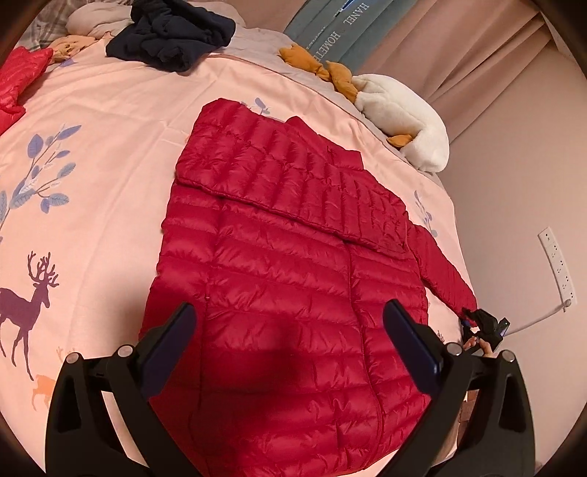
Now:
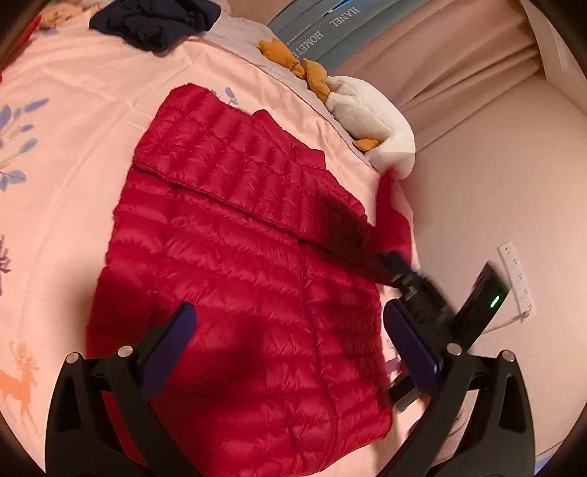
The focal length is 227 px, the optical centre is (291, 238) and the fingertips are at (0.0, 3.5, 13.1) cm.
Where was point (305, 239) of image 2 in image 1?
[349, 240]
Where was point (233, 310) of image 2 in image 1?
[284, 311]
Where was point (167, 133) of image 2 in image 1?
[206, 147]
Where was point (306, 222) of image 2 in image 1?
[350, 223]
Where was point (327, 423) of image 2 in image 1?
[373, 419]
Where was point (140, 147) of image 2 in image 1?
[181, 163]
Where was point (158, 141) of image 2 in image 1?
[198, 156]
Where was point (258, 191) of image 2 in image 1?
[301, 196]
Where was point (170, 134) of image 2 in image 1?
[209, 148]
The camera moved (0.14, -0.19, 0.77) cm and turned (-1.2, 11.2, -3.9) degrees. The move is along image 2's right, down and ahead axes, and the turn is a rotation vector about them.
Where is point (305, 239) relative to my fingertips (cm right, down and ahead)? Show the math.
Same point in image 1: (349, 240)
Lens distortion: small
Corrected for the turn = (349, 240) rotated by (1.2, -11.2, 3.9) degrees = (303, 238)
Parallax in x = 303 - 305 = -2 px, too small to triangulate
Depth ≈ 29.8 cm
Right of the camera = (x - centre x) * depth / focal length = (305 - 291) * 29.8 / 227 = 1.8 cm
Down from the camera = (y - centre y) * depth / focal length = (239 - 238) * 29.8 / 227 = 0.1 cm
Offset = (right, down, depth) - fingertips = (1.8, 0.1, 29.8) - (0.0, 3.5, 13.1) = (1.8, -3.4, 16.7) cm
Between the fingers? no
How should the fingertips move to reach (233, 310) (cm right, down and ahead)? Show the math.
Same point in image 1: (284, 311)
Lens distortion: small
Corrected for the turn = (284, 311) rotated by (1.2, -11.2, 3.9) degrees = (234, 306)
Parallax in y = 306 - 310 = -4 px, too small to triangulate
Depth ≈ 18.1 cm
Right of the camera ≈ -4.9 cm
Down from the camera ≈ 6.0 cm
Offset = (right, down, depth) - fingertips = (-4.9, 6.0, 18.1) - (0.0, 3.5, 13.1) = (-4.9, 2.5, 5.0) cm
Between the fingers? no
